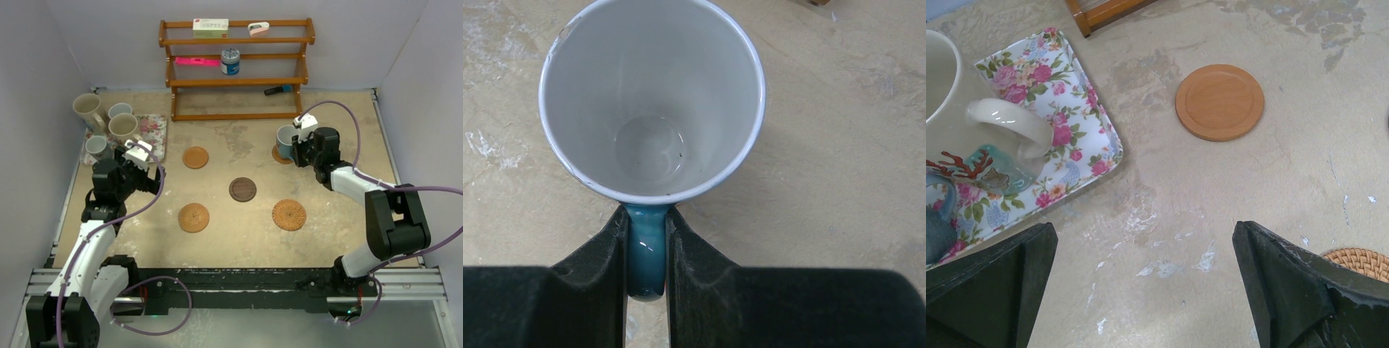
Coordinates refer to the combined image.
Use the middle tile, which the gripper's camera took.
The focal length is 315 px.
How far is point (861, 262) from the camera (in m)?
0.221
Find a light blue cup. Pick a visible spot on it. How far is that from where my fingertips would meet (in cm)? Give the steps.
Where the fingertips would meet: pixel (647, 211), depth ≈ 15.0 cm
Light blue cup: pixel (650, 101), depth ≈ 18.9 cm
Forward = object depth − fingertip depth = 18.9 − 15.0 = 3.9 cm
Right of the fingertips ≈ 0.2 cm
Down from the fingertips ≈ -6.2 cm
Distance = √(forward² + right² + down²) = √(3.9² + 0.2² + (-6.2)²) = 7.3 cm
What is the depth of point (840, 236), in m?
0.223
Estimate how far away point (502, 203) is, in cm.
22.0
